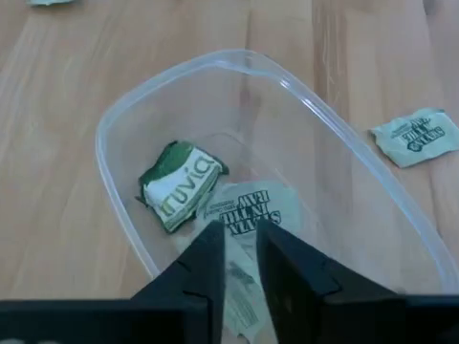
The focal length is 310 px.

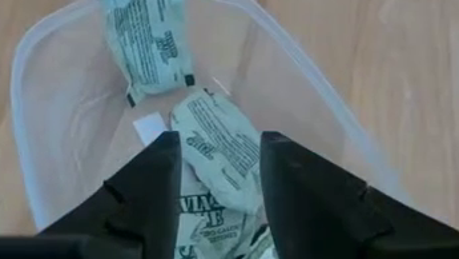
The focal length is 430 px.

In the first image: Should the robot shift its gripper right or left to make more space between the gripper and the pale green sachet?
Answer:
left
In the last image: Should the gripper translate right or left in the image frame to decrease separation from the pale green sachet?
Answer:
left
